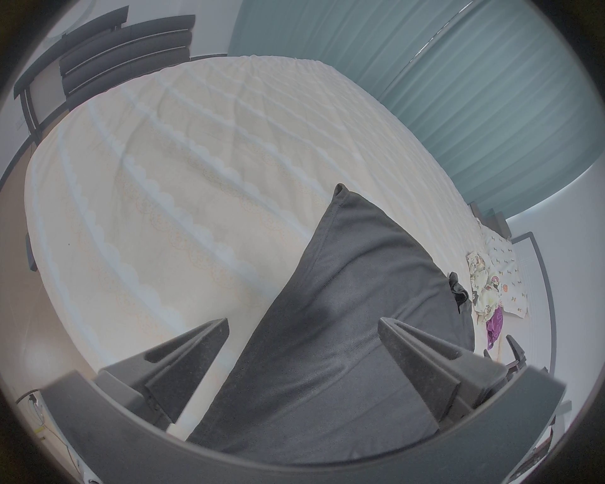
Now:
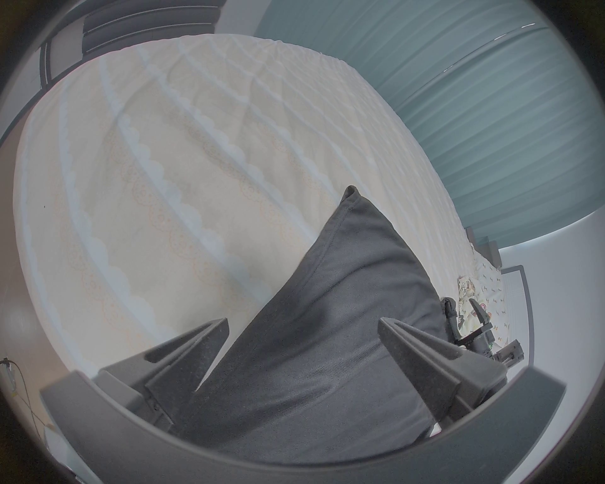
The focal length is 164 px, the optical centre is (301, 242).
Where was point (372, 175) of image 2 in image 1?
[360, 170]
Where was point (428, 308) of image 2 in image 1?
[435, 288]
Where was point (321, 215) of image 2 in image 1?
[314, 216]
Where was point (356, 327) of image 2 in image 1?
[362, 311]
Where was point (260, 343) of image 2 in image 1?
[275, 332]
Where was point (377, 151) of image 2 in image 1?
[362, 145]
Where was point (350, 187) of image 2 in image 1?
[338, 185]
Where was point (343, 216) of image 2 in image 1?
[335, 213]
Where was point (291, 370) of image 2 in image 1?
[306, 354]
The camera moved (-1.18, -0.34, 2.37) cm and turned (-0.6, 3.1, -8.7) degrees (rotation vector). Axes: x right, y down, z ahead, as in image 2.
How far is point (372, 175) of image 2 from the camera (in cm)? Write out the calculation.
In image 1: (360, 170)
Lens distortion: too large to triangulate
Depth by eye: about 27.8 cm
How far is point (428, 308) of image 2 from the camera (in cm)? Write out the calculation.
In image 1: (435, 288)
Lens distortion: too large to triangulate
Depth by eye: about 27.2 cm
